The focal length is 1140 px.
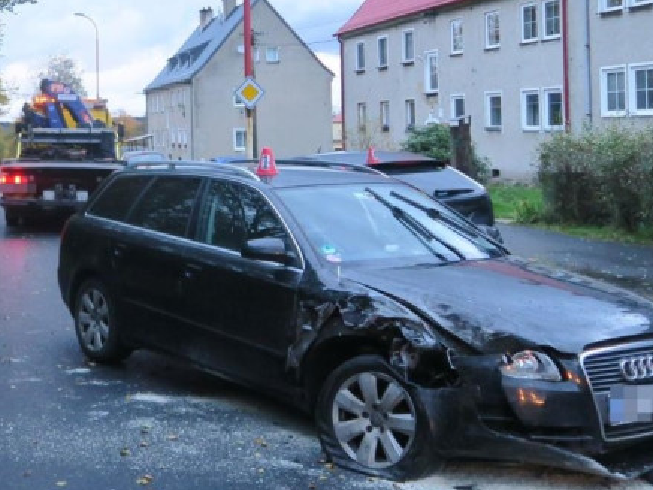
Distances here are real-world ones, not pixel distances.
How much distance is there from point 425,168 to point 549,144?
752cm

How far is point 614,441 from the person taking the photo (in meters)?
5.47

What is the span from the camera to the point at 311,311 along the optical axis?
627 cm

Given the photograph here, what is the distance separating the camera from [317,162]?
12160mm

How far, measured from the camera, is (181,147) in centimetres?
7542

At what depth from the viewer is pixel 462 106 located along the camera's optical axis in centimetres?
3982

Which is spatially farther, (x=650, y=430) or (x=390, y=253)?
(x=390, y=253)

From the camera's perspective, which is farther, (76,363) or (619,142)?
(619,142)

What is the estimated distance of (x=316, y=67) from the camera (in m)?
72.2

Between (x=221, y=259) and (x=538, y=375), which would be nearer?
(x=538, y=375)

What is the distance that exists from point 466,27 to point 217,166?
106ft

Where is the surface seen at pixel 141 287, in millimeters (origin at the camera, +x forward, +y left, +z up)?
(7973, 1304, -300)

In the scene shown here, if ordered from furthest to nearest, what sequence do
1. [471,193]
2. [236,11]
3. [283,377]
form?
[236,11], [471,193], [283,377]

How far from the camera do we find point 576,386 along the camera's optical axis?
5373 millimetres

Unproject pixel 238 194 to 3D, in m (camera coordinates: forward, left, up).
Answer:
(7.33, 0.57, 0.32)

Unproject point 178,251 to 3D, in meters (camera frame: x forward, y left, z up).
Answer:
(7.59, 0.99, -0.04)

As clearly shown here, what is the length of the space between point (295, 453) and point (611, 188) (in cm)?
1296

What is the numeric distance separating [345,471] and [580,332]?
4.54ft

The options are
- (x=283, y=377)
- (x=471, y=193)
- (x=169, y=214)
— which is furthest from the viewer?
(x=471, y=193)

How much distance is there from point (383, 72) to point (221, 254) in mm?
39785

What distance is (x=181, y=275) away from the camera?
24.5 feet

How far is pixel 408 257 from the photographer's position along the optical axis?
6.75 m

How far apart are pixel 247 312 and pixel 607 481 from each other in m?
2.26
